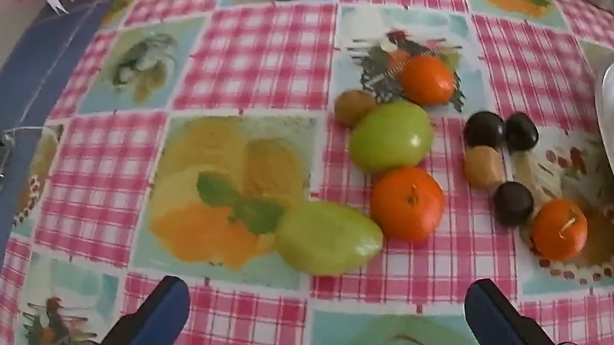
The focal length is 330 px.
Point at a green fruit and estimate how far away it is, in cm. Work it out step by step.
Location: (329, 238)
Edges: (275, 238), (382, 238)
Size in pixels = 382 − 275 = 107 px
Real size ≈ 5.3 cm
Distance = focal length × real size ÷ size in pixels = 330 × 5.3 ÷ 107 = 16.3 cm
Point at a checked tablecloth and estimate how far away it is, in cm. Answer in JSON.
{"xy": [265, 61], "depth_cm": 25.0}
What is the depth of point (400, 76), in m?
0.211
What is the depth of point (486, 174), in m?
0.177
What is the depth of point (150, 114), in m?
0.238
